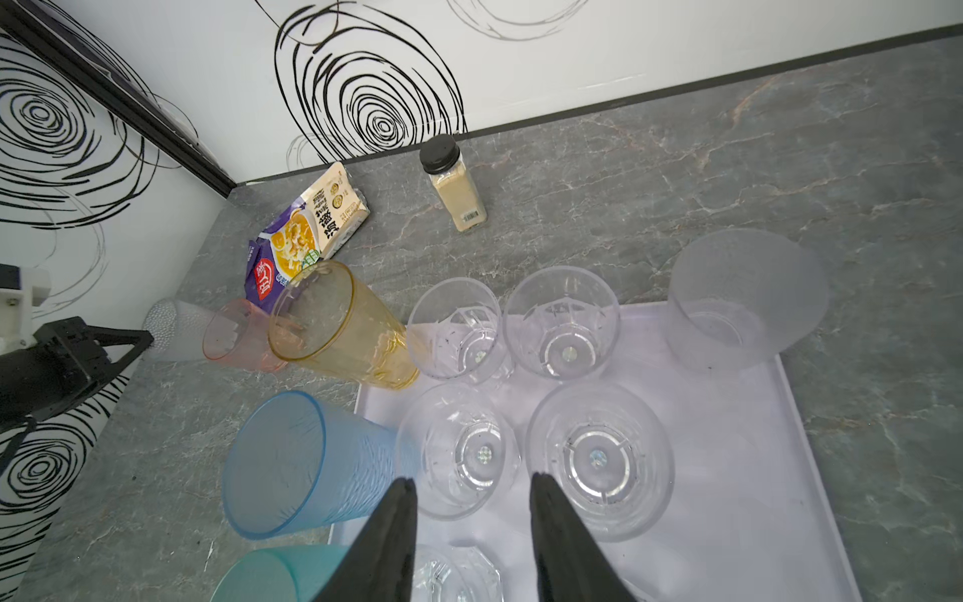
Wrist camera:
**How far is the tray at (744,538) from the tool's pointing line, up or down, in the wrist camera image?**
down: 149 millimeters

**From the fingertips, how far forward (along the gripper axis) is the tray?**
71 millimeters

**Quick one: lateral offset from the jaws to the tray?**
right: 186 millimeters

